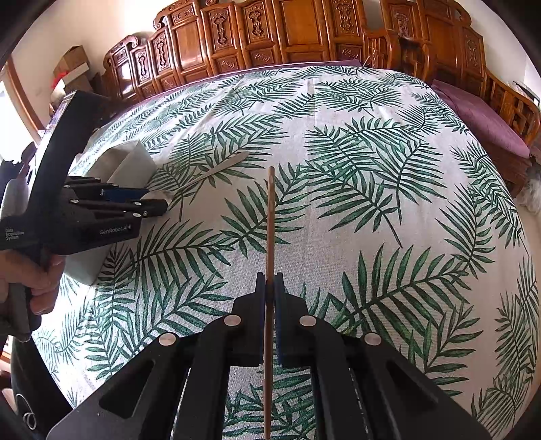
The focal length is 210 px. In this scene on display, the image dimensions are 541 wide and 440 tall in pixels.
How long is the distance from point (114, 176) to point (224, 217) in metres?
0.155

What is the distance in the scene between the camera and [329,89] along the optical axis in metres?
0.322

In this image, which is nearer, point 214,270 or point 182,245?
point 214,270

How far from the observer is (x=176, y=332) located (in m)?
0.137

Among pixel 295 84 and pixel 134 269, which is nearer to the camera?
pixel 134 269

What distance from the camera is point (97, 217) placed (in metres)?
0.110

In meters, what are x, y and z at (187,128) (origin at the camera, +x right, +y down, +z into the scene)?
(-0.147, -0.181, 0.326)

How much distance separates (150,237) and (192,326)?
110 mm

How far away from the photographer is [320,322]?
77 mm

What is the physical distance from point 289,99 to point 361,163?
0.670 ft

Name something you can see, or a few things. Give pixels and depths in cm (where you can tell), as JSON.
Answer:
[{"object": "purple cushion", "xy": [479, 114]}, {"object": "wooden chopstick", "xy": [269, 220], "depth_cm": 15.3}]

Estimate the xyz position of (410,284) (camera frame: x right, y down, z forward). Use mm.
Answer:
(104, 41, 124)

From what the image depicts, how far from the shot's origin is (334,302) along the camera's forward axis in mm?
131

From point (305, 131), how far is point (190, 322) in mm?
247

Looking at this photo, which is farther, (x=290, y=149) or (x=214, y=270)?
(x=290, y=149)

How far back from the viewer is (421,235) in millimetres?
141

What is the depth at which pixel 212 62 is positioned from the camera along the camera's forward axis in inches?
37.01

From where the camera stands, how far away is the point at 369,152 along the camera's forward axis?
204mm
